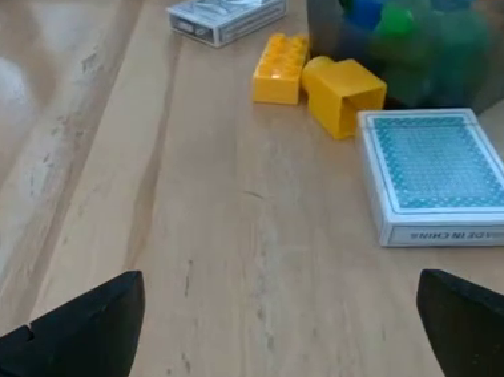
### State whether the teal-backed card pack lies to the right or left of the yellow brick located at [277, 76] as seen in the image.
Right

### With fingers that open to 6 centimetres, is the yellow brick located at [277, 76] too wide for the gripper to close around it?
No

### Answer down or up: on screen, which way is the yellow brick located at [277, 76] from the teal-backed card pack?
Up

